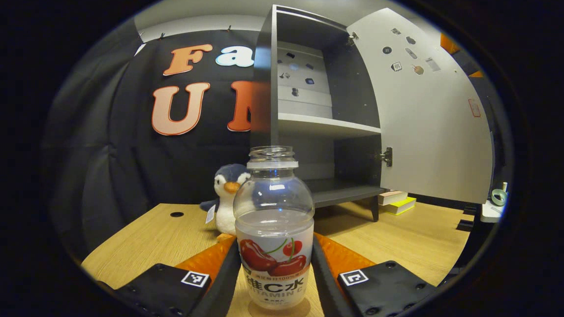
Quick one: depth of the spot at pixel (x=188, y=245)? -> 11.3 in.
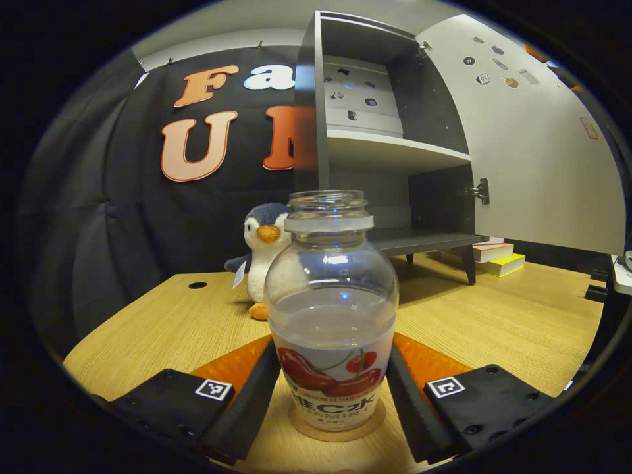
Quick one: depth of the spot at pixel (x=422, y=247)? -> 12.8 in.
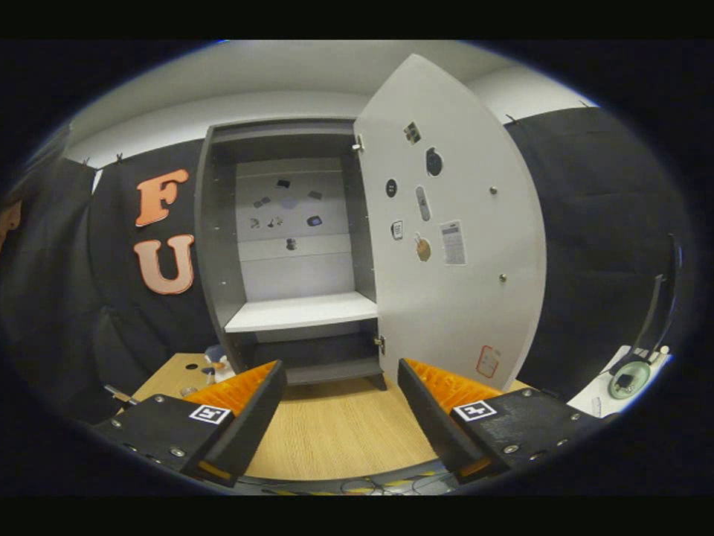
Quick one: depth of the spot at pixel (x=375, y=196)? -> 18.0 in.
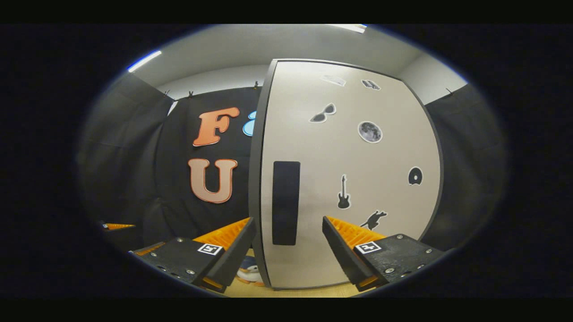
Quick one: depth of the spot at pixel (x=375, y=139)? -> 8.0 in.
